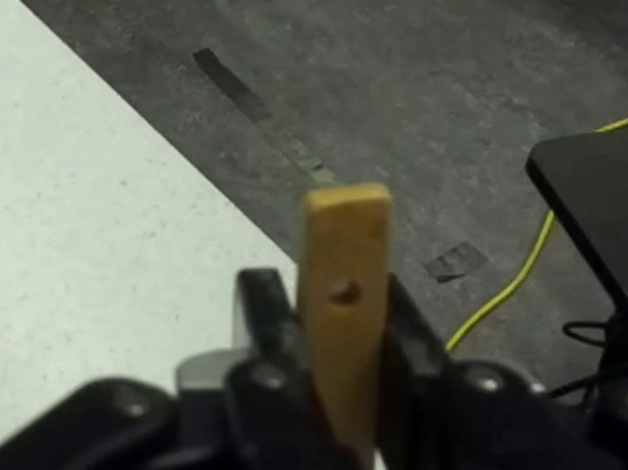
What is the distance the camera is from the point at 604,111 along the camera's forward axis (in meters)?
1.983

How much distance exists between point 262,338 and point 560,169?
59.5cm

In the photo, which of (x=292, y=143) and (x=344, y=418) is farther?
(x=292, y=143)

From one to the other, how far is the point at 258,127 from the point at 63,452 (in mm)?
1697

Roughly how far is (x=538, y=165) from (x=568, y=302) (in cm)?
99.9

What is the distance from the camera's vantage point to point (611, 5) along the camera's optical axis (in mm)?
2201

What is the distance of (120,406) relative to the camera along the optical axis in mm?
116

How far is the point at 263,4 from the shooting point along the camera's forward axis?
6.609 feet

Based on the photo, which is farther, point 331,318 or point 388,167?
point 388,167

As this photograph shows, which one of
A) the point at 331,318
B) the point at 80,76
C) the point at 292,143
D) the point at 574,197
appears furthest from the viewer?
the point at 292,143

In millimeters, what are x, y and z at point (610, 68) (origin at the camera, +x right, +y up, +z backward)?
(572, 332, -2069)

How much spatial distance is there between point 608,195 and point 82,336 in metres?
0.414

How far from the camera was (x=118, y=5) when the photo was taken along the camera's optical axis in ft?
6.339

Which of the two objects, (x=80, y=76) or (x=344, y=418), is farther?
(x=80, y=76)

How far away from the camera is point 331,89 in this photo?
6.188 feet

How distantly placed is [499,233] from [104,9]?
34.28 inches

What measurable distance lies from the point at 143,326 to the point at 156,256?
40 mm

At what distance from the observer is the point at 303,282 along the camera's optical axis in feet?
0.489

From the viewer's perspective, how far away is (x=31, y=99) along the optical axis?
501 mm

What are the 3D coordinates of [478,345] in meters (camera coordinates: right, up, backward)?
(0.244, -0.169, -1.580)

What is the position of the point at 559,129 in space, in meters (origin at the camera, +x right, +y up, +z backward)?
(0.444, 0.197, -1.928)

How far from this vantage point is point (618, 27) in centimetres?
215.7

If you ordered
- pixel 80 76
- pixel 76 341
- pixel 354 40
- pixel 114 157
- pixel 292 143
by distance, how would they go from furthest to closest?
pixel 354 40
pixel 292 143
pixel 80 76
pixel 114 157
pixel 76 341
